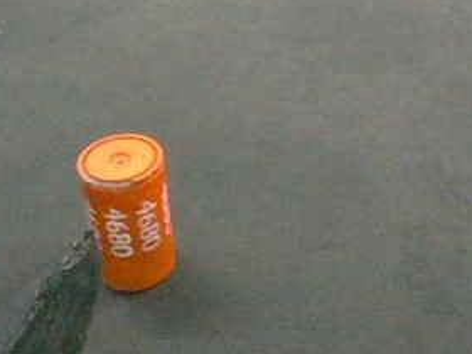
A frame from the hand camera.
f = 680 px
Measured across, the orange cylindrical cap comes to 4.2 cm.
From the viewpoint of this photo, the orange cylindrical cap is 35.3 cm away.
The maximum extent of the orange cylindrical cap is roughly 8.8 cm.
